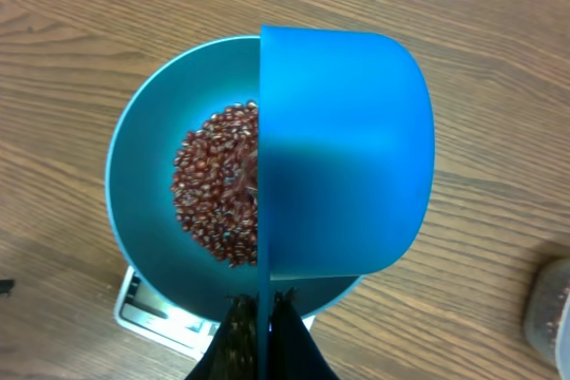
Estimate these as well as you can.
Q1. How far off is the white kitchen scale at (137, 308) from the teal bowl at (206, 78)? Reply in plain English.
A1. Approximately 0.189 m.

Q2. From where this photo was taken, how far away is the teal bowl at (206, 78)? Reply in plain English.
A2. The camera is 0.220 m from the teal bowl at (206, 78).

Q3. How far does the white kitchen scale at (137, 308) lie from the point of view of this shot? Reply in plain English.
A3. Roughly 0.276 m from the viewpoint.

